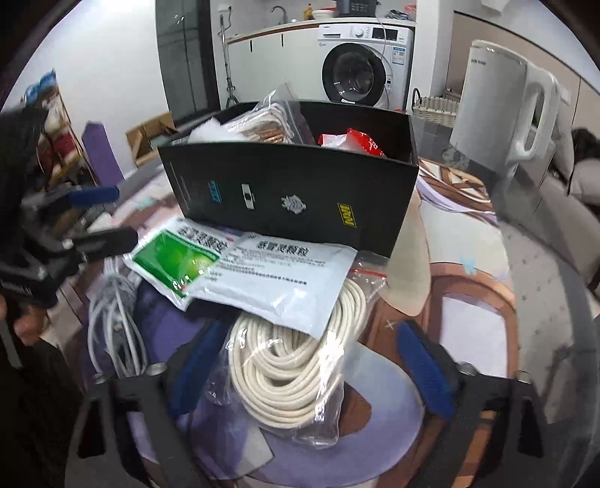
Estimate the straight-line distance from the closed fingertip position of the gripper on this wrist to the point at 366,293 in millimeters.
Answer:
37

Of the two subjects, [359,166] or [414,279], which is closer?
[359,166]

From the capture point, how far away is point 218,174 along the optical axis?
0.134m

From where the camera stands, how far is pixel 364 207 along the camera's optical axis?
0.120 m

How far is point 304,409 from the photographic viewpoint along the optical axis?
0.295ft

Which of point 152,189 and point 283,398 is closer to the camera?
point 283,398

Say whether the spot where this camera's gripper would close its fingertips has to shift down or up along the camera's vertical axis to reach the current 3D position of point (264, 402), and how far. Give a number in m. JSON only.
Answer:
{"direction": "down", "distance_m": 0.029}

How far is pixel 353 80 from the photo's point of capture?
1139 mm

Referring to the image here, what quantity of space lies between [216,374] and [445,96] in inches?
62.57

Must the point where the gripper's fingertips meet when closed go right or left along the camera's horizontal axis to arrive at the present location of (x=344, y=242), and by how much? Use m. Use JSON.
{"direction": "right", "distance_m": 0.020}

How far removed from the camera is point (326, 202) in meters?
0.127

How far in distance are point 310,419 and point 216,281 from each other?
0.087 metres

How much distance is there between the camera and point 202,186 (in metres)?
0.147

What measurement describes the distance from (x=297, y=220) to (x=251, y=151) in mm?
52

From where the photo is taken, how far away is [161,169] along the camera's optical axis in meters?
0.264

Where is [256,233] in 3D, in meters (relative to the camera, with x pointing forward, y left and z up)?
(0.166, 0.040, 0.020)

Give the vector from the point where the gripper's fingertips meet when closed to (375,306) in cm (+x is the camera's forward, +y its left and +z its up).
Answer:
(0.1, -3.7, 0.9)

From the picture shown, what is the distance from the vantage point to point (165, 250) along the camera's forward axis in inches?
5.71

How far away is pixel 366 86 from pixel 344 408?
1606 mm

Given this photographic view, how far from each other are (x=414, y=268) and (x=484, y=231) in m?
0.104

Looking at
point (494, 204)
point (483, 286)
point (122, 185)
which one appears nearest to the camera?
point (483, 286)

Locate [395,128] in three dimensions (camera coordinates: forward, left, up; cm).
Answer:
(16.7, -7.3, 11.4)

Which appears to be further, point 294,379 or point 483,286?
point 483,286

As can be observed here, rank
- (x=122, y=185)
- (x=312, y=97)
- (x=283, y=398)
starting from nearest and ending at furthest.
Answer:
(x=283, y=398)
(x=122, y=185)
(x=312, y=97)

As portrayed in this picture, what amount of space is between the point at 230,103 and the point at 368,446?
2.608 metres

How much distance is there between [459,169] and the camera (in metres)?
0.259

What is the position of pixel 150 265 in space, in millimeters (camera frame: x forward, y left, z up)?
(134, 114, -4)
